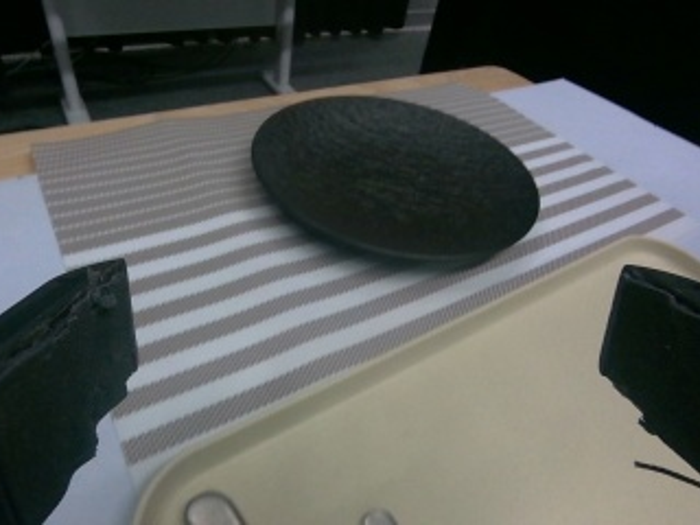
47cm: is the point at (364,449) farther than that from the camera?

No.

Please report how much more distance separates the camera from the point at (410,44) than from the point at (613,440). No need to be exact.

Roughly 225cm.

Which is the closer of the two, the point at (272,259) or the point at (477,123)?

The point at (272,259) is nearer.

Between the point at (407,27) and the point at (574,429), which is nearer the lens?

The closer one is the point at (574,429).

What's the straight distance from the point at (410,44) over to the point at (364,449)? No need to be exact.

My estimate is 260cm.

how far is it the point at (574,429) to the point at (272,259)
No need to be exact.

Approximately 18cm.

